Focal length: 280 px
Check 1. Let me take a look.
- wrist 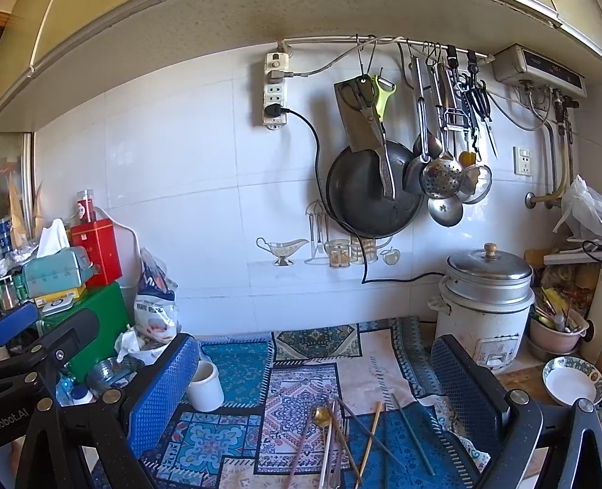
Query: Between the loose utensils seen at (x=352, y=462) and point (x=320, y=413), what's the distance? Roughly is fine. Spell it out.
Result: Fourteen centimetres
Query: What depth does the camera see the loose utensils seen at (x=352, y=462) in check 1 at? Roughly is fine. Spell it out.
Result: Thirty-six centimetres
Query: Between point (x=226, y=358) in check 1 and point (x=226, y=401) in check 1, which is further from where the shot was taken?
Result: Point (x=226, y=358) in check 1
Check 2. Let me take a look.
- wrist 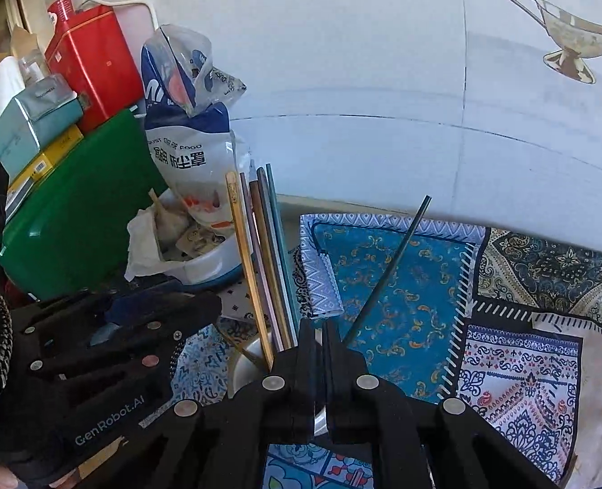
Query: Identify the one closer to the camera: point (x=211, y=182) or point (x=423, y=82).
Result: Point (x=423, y=82)
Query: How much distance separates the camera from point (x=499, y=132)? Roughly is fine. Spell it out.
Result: Nineteen centimetres
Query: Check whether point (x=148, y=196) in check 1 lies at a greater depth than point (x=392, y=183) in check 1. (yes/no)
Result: Yes
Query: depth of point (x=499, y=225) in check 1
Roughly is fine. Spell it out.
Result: Sixty-seven centimetres
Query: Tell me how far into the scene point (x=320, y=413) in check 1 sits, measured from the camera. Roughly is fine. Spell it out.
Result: Forty-nine centimetres
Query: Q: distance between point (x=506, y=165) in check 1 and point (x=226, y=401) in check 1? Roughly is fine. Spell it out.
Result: Ninety-eight centimetres
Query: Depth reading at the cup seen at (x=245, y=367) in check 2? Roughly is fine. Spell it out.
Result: Twenty centimetres
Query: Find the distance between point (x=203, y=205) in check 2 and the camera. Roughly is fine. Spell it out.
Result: Twenty-eight centimetres
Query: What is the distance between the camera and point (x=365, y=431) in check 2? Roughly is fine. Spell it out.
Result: Six centimetres
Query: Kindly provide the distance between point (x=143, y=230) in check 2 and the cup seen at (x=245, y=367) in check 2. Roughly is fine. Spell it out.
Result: Twenty-one centimetres
